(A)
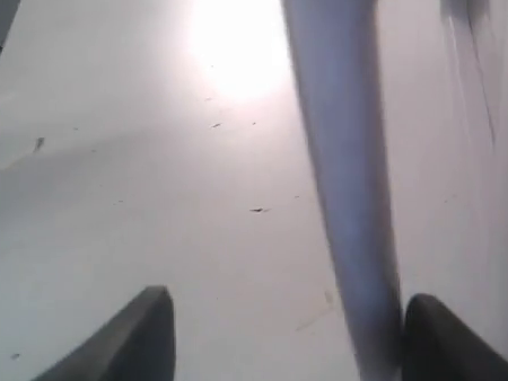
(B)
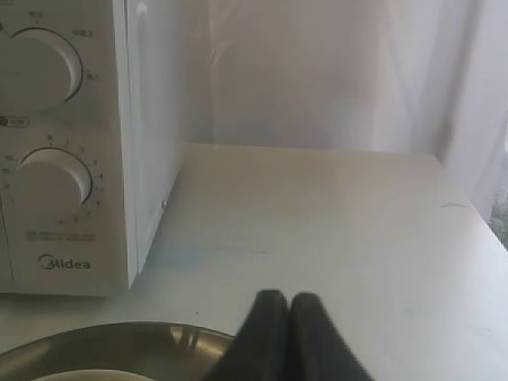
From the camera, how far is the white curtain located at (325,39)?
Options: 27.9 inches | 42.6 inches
27.9 inches
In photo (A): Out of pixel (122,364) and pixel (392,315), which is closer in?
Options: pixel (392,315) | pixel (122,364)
pixel (122,364)
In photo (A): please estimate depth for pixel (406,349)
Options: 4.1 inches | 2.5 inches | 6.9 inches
4.1 inches
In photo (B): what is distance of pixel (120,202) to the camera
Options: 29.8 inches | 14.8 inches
14.8 inches
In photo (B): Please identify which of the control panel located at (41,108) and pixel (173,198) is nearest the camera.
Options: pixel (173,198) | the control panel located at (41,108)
the control panel located at (41,108)
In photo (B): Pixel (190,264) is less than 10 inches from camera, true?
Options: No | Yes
No
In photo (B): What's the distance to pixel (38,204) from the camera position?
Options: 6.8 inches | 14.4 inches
14.4 inches
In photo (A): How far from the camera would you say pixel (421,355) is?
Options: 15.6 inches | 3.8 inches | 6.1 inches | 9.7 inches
3.8 inches
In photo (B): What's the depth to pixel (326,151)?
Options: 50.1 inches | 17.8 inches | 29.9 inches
29.9 inches
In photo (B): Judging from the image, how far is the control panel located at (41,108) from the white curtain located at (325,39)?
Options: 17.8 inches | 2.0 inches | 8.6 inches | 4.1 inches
17.8 inches
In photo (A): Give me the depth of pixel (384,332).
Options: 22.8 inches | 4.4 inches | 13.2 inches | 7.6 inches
4.4 inches
